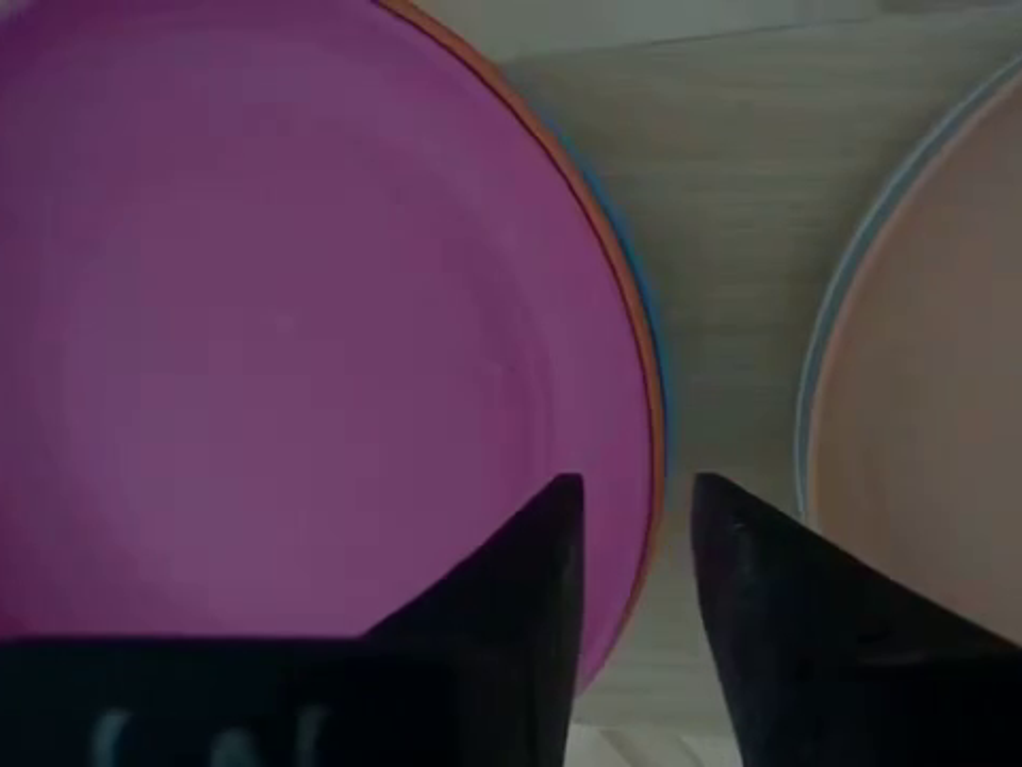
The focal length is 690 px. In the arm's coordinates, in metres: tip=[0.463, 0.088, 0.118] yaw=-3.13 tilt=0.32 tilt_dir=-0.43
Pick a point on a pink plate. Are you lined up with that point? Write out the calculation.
Pink plate: pixel (243, 320)
Where the gripper would land: (706, 415)
Gap right in the image ≈ -0.107 m
Gap up in the image ≈ 0.023 m
Image right, in the arm's axes = (cos(yaw), sin(yaw)) = (cos(-3.13), sin(-3.13)) = (-1.000, -0.012)
Image up, in the arm's axes = (-sin(yaw), cos(yaw)) = (0.012, -1.000)
Move = gap right × image right + gap up × image up = -0.107 × (-1.000, -0.012) + 0.023 × (0.012, -1.000) = (0.107, -0.022) m
New position = tip + move = (0.463, 0.088) + (0.107, -0.022) = (0.570, 0.066) m
Distance to move = √(0.107² + (-0.022)²) = 0.109 m
Lined up (within 0.02 m)? 0.109 ≥ 0.02, so no
